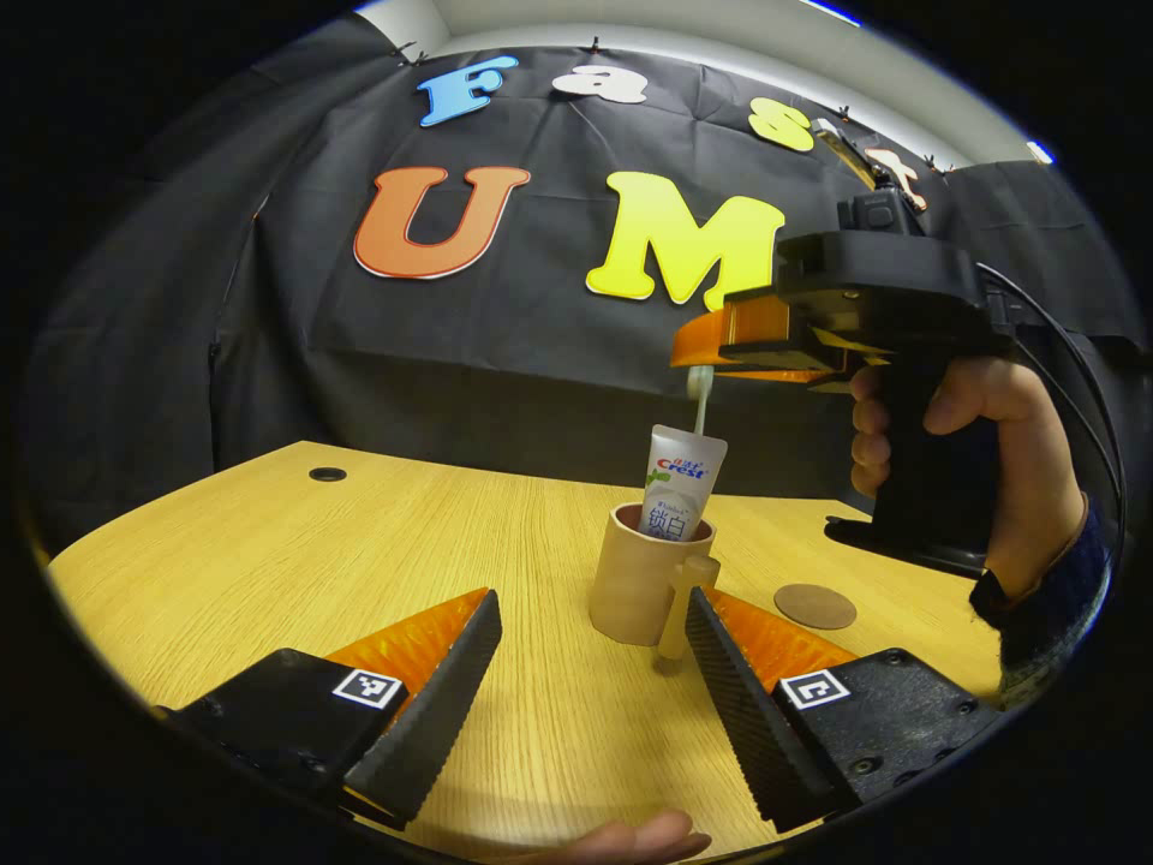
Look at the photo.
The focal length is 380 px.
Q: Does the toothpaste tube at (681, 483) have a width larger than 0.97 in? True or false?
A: true
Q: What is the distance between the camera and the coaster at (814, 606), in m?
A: about 0.290 m
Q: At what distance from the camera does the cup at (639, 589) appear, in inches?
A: about 8.7 in
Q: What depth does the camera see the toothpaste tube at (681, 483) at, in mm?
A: about 207 mm
